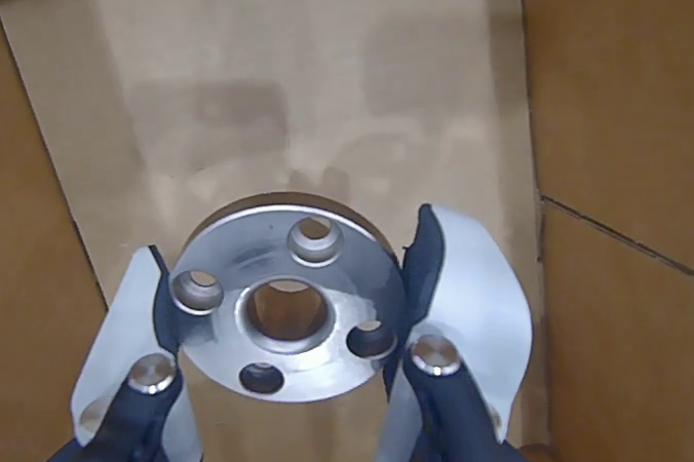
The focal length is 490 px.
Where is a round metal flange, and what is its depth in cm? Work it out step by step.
Position in the image: (295, 305)
Edges: (179, 319), (399, 276)
Span in pixels = sqrt((399 - 179)^2 + (319 - 276)^2) = 224 px
True span: about 4.9 cm
Distance = focal length * true span / span in pixels = 490 * 4.9 / 224 = 10.7 cm
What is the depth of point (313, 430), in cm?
27.5
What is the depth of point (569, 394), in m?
0.24
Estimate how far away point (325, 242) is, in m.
0.10
